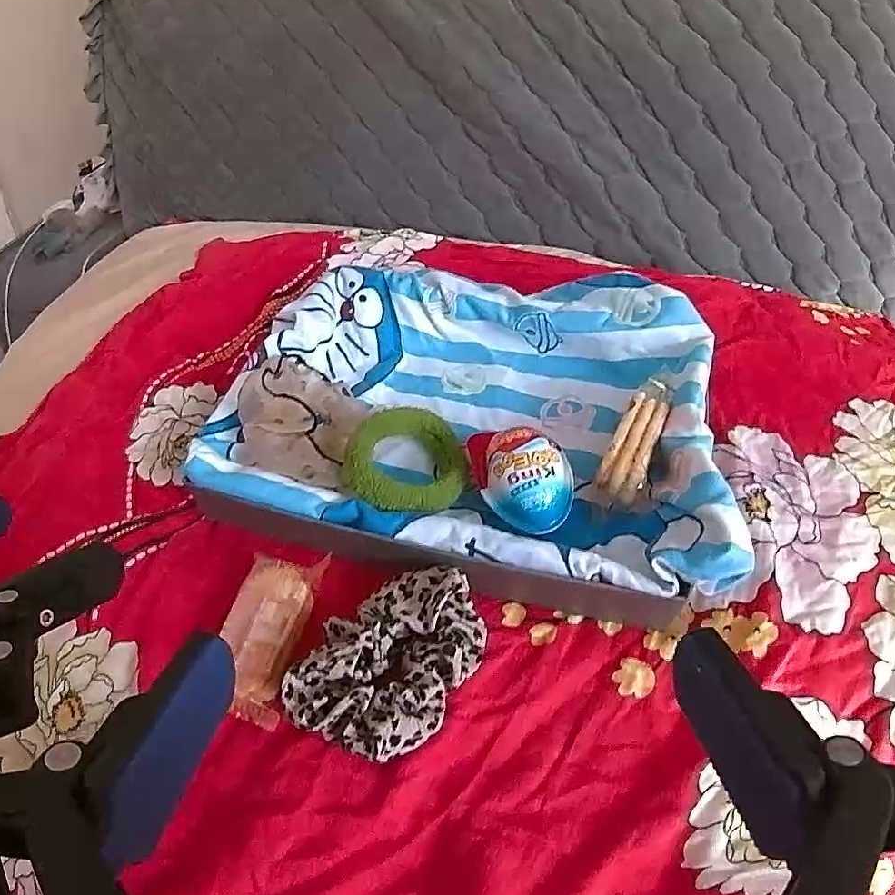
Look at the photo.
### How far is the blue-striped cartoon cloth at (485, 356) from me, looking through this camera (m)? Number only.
0.42

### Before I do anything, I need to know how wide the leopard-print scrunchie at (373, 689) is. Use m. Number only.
0.06

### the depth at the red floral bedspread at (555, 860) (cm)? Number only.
20

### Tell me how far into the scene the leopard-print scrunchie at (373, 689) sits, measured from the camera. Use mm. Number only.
246

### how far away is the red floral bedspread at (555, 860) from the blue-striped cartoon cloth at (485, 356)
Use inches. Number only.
13

